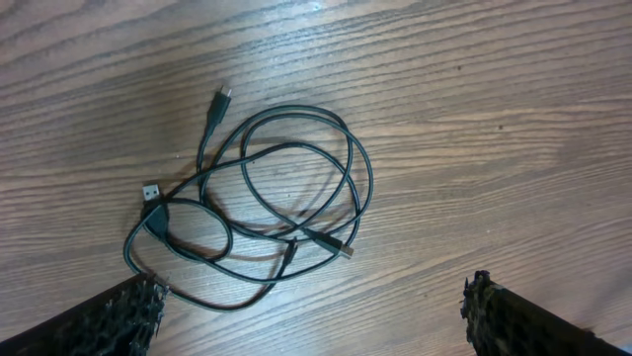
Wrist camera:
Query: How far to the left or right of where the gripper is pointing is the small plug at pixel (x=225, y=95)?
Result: Left by 2.8 in.
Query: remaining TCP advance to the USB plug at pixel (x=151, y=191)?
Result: 6.4 in.
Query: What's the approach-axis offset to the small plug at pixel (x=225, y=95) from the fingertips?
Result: 7.3 in.
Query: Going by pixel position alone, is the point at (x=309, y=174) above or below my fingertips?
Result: Above.
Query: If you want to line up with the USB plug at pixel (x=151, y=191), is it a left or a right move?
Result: Left.
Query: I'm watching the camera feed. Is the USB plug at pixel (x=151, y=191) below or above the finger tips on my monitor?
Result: Above.
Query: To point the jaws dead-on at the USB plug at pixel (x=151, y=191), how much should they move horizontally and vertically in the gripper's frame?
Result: Left by 5.4 in / down by 2.1 in.
